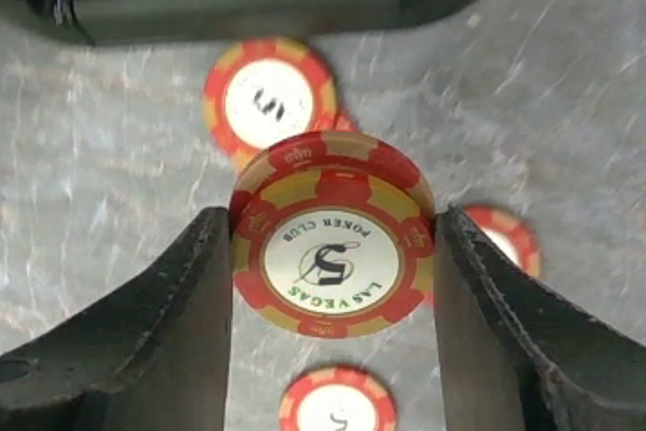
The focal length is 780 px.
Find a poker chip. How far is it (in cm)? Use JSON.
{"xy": [334, 406], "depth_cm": 26.4}
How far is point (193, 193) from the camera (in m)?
0.248
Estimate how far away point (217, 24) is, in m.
0.214
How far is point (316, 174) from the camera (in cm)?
13.8
